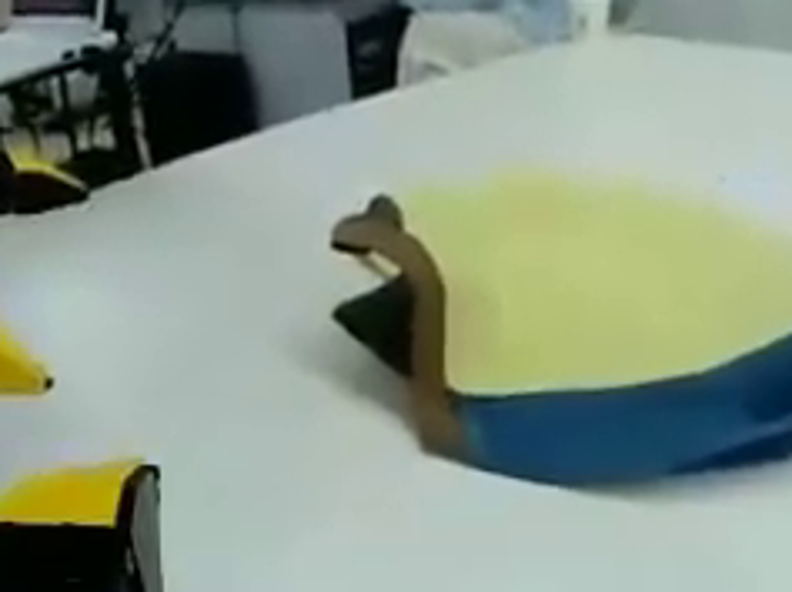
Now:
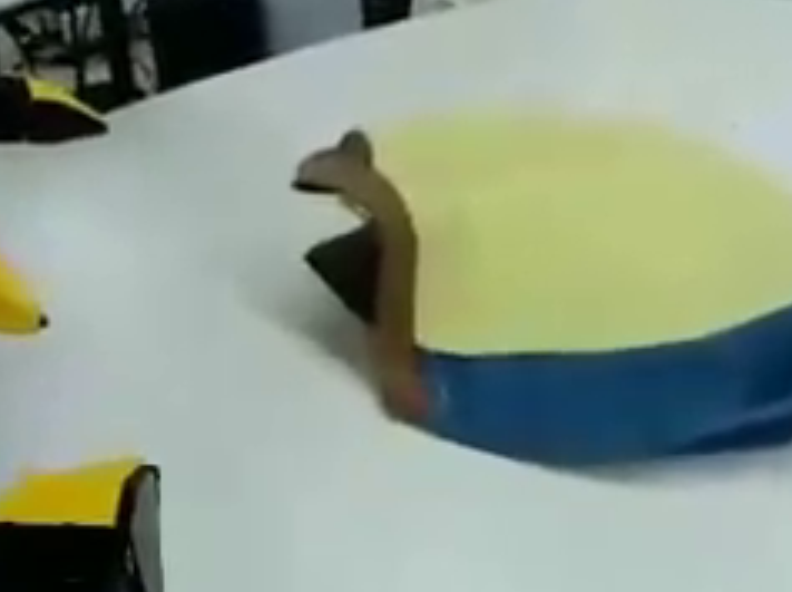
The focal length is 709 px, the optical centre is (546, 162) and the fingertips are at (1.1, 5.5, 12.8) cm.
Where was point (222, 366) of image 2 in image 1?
[262, 414]
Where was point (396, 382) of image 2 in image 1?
[429, 420]
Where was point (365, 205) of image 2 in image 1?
[396, 263]
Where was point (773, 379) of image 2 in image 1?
[772, 401]
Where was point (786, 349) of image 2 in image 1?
[783, 374]
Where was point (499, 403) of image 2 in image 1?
[523, 435]
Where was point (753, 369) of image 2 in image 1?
[753, 393]
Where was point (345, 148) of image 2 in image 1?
[374, 213]
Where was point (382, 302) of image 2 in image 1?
[416, 351]
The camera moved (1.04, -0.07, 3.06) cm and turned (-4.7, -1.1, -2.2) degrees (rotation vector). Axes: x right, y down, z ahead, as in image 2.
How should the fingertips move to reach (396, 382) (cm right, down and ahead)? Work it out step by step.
Same point in image 1: (429, 420)
Lens distortion: large, but it mostly cancels out here
Without the rotation = (429, 420) rotated by (4.7, 1.1, 2.2) degrees = (437, 351)
Shift in x = 437 - 396 = 41 px
Pixels from centre = 437 - 546 = -109 px
Depth = (focal length · move right - pixels from centre · move ahead) / shift = (709 · 1.04 - (-109) · 3.06) / 41 = (737.36 - (-333.54)) / 41 = 1070.9 / 41 = 26.1 cm
Right of the camera ≈ -5.8 cm
Down from the camera ≈ 8.5 cm
Offset = (right, down, depth) - fingertips = (-5.8, 8.5, 26.1) - (1.1, 5.5, 12.8) = (-6.9, 3.0, 13.3) cm
Between the fingers? no
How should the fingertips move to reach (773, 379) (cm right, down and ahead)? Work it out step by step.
Same point in image 1: (772, 401)
Lens distortion: too large to triangulate
Depth by eye ≈ 25.7 cm
Right of the camera ≈ 8.8 cm
Down from the camera ≈ 8.4 cm
Offset = (right, down, depth) - fingertips = (8.8, 8.4, 25.7) - (1.1, 5.5, 12.8) = (7.7, 2.9, 12.9) cm
Between the fingers? no
